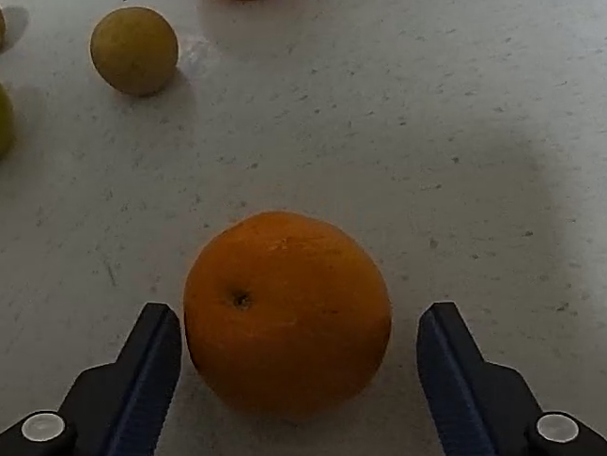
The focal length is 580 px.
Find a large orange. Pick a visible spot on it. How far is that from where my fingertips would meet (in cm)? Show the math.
Where the fingertips would meet: at (302, 320), depth ~ 12.9 cm
Large orange: at (287, 313), depth ~ 9.9 cm
Ahead = object depth - fingertip depth = 9.9 - 12.9 = -3.0 cm
Right of the fingertips ~ -0.3 cm
Down from the fingertips ~ -1.0 cm
Total distance = sqrt(ahead**2 + right**2 + down**2) = sqrt((-3.0)**2 + (-0.3)**2 + (-1.0)**2) = 3.2 cm
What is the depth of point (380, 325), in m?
0.103
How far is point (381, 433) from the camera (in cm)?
11.9
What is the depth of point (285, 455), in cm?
11.7
